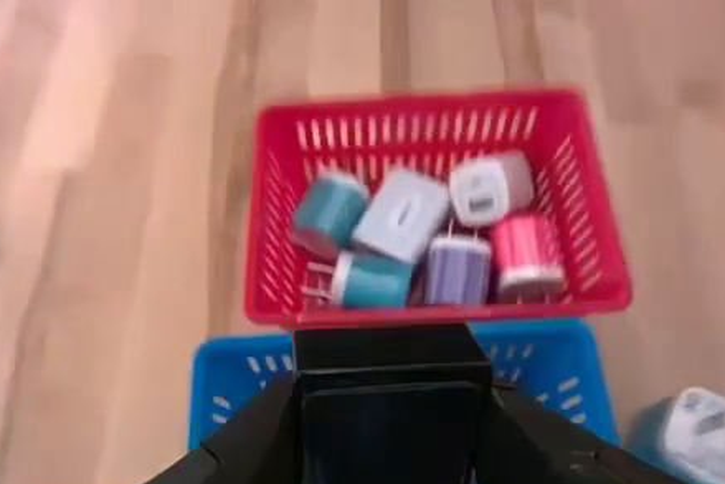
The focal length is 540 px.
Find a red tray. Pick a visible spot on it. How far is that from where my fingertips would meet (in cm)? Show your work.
Where the fingertips would meet: pixel (386, 395), depth ≈ 11.0 cm
Red tray: pixel (418, 131), depth ≈ 26.1 cm
Ahead = object depth − fingertip depth = 26.1 − 11.0 = 15.1 cm
Right of the fingertips ≈ 3.0 cm
Down from the fingertips ≈ -10.3 cm
Distance = √(ahead² + right² + down²) = √(15.1² + 3.0² + (-10.3)²) = 18.5 cm
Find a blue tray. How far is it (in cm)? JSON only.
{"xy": [542, 352], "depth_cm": 21.6}
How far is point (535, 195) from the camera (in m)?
0.27
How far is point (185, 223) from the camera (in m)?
0.30
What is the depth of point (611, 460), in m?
0.07
